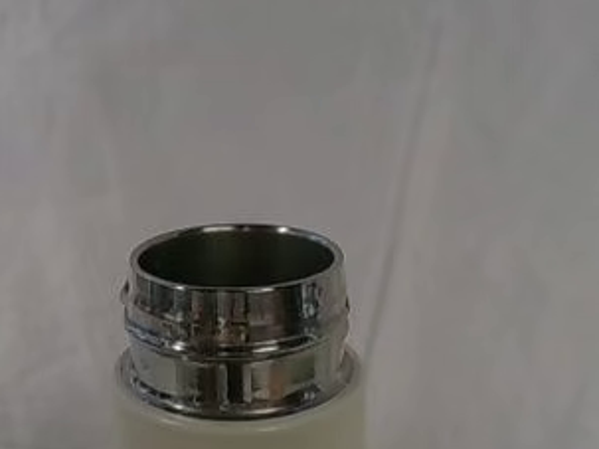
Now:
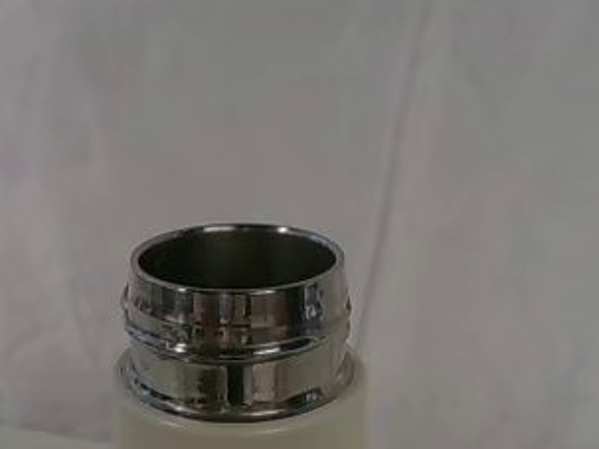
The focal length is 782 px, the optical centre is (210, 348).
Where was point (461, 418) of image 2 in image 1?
out of view
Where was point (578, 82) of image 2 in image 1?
[579, 130]
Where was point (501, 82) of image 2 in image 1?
[504, 128]
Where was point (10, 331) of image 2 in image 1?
[23, 357]
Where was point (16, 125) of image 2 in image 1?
[34, 159]
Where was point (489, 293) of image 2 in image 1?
[491, 332]
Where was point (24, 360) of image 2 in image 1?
[36, 386]
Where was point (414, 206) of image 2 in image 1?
[418, 246]
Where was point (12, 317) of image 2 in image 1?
[26, 344]
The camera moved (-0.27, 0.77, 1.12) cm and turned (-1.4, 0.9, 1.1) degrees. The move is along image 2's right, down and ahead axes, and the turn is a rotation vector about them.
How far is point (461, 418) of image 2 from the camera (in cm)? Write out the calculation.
Match in image 1: out of view, so can't triangulate
Depth ≈ 48.0 cm
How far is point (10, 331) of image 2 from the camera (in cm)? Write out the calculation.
Match in image 1: (23, 357)
Lens distortion: small
Corrected for the turn = (23, 357) rotated by (1.4, -0.9, -1.1) degrees = (10, 342)
Shift in y = 342 - 331 = 11 px
Pixels from centre = 342 - 348 = -6 px
Depth = (focal length · move down - pixels from centre · move ahead) / shift = (782 · 0.77 - (-6) · 1.12) / 11 = (602.14 - (-6.72)) / 11 = 608.86 / 11 = 55.4 cm
